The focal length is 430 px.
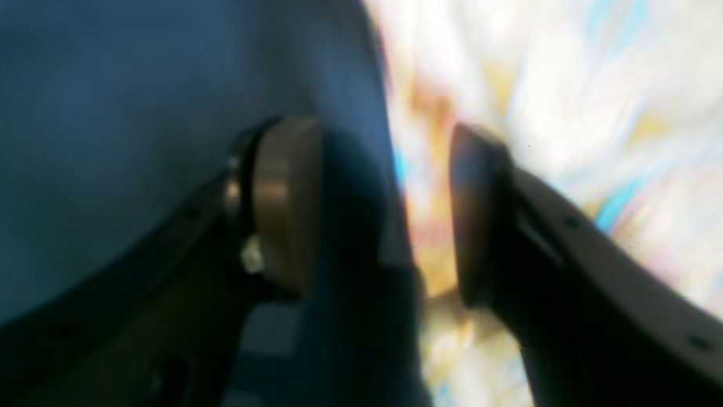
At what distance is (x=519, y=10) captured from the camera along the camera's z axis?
0.125 metres

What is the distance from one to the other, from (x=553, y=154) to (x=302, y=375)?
0.330 feet

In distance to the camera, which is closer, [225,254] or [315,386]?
[225,254]

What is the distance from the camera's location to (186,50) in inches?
5.09

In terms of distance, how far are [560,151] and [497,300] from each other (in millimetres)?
58

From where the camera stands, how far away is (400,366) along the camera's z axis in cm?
13.2

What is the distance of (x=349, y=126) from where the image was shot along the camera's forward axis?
0.408 ft

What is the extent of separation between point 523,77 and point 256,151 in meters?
0.084

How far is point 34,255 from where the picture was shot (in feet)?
0.473

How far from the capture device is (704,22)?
0.118 metres

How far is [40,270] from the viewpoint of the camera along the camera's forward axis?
0.145 metres

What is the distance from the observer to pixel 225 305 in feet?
0.284

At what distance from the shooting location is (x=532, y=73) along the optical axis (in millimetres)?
126

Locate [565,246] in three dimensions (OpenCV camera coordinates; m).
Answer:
(0.034, 0.007, 0.071)

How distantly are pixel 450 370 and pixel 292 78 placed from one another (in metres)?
0.103

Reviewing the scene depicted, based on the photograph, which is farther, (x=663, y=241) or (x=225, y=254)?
(x=663, y=241)

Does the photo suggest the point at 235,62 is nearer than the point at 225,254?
No

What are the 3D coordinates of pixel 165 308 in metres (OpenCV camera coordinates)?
(-0.029, 0.016, 0.066)

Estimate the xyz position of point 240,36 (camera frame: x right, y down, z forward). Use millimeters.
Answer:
(-36, -49, 126)

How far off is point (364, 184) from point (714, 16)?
0.368 ft

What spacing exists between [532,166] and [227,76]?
0.096 metres
